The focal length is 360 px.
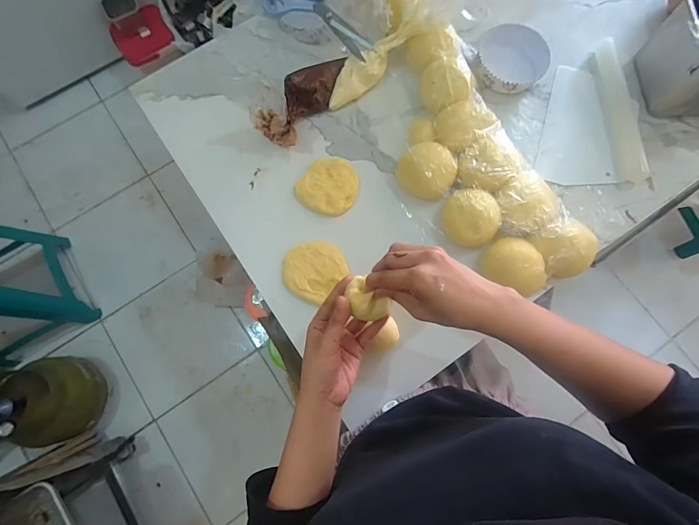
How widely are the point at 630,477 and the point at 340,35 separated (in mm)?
569

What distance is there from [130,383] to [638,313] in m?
1.797

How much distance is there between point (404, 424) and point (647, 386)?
21.0 centimetres

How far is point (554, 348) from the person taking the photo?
0.309 meters

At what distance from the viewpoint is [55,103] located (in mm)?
1353

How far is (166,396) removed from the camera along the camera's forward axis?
1.308 meters

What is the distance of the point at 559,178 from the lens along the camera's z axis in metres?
0.515

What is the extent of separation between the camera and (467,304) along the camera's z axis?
0.306 meters

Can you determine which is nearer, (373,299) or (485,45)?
(373,299)

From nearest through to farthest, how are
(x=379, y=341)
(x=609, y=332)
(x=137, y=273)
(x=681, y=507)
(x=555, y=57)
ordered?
1. (x=681, y=507)
2. (x=379, y=341)
3. (x=555, y=57)
4. (x=609, y=332)
5. (x=137, y=273)

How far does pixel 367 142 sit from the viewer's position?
20.68 inches

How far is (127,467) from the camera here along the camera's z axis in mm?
1148

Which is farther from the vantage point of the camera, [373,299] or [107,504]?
[107,504]

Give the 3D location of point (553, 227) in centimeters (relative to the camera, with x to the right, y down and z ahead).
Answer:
(25.0, -4.3, 44.3)

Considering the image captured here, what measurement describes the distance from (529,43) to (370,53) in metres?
0.234

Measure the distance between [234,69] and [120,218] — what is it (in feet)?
3.500

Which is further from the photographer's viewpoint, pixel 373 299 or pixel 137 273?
pixel 137 273

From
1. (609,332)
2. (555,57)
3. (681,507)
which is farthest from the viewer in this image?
(609,332)

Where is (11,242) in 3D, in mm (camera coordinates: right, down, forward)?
(-1030, -60, 1101)

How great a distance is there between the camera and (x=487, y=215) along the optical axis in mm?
450

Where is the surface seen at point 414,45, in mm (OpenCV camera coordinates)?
(93, -310, 516)

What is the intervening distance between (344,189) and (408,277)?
228mm

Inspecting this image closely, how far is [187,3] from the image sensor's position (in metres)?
1.251
